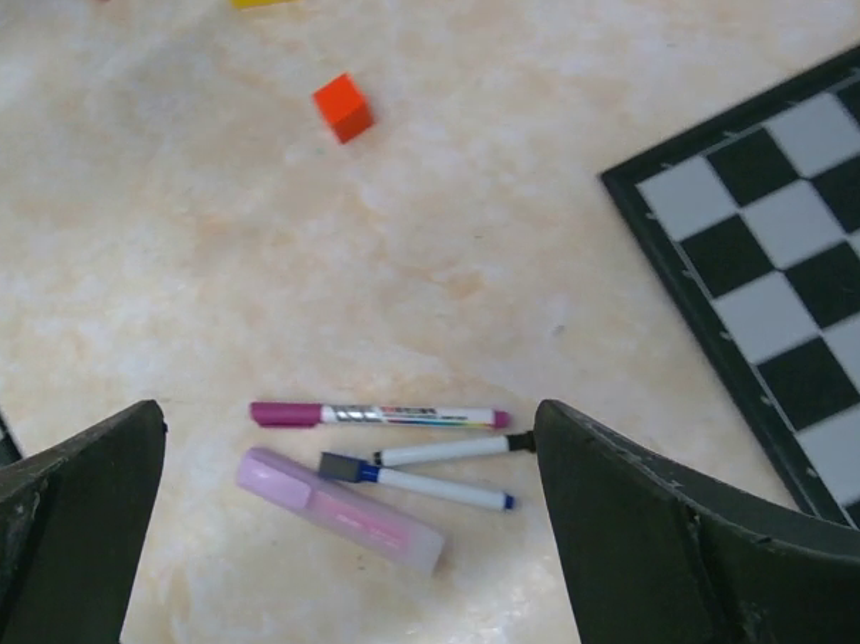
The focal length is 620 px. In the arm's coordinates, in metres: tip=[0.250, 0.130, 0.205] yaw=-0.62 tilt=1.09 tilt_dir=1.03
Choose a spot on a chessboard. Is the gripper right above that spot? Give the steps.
Chessboard: at (793, 206)
Going straight down, the gripper lands at: (407, 445)
Error right in the image ≈ 0.199 m
Error up in the image ≈ 0.117 m
Image right, in the arm's axes = (cos(yaw), sin(yaw)) = (cos(-0.62), sin(-0.62)) = (0.814, -0.581)
Image up, in the arm's axes = (-sin(yaw), cos(yaw)) = (0.581, 0.814)
Move = error right * image right + error up * image up = 0.199 * (0.814, -0.581) + 0.117 * (0.581, 0.814) = (0.230, -0.020) m
New position = tip + move = (0.250, 0.130) + (0.230, -0.020) = (0.480, 0.110) m
Length of the move = sqrt(0.230^2 + (-0.020)^2) = 0.231 m
Lined up (within 0.02 m)? 0.231 >= 0.02, so no
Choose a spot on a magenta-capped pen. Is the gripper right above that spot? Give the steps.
Magenta-capped pen: at (279, 415)
Going straight down, the gripper lands at: (407, 445)
Error right in the image ≈ -0.070 m
Error up in the image ≈ 0.016 m
Image right, in the arm's axes = (cos(yaw), sin(yaw)) = (cos(-0.62), sin(-0.62)) = (0.814, -0.581)
Image up, in the arm's axes = (-sin(yaw), cos(yaw)) = (0.581, 0.814)
Move = error right * image right + error up * image up = -0.070 * (0.814, -0.581) + 0.016 * (0.581, 0.814) = (-0.048, 0.054) m
New position = tip + move = (0.250, 0.130) + (-0.048, 0.054) = (0.202, 0.184) m
Length of the move = sqrt((-0.048)^2 + 0.054^2) = 0.072 m
Lined up (within 0.02 m)? 0.072 >= 0.02, so no
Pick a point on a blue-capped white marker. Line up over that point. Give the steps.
Blue-capped white marker: at (341, 468)
Going straight down, the gripper lands at: (407, 445)
Error right in the image ≈ -0.034 m
Error up in the image ≈ -0.012 m
Image right, in the arm's axes = (cos(yaw), sin(yaw)) = (cos(-0.62), sin(-0.62)) = (0.814, -0.581)
Image up, in the arm's axes = (-sin(yaw), cos(yaw)) = (0.581, 0.814)
Move = error right * image right + error up * image up = -0.034 * (0.814, -0.581) + (-0.012) * (0.581, 0.814) = (-0.035, 0.010) m
New position = tip + move = (0.250, 0.130) + (-0.035, 0.010) = (0.215, 0.140) m
Length of the move = sqrt((-0.035)^2 + 0.010^2) = 0.036 m
Lined up before moving (within 0.02 m)? 0.036 >= 0.02, so no
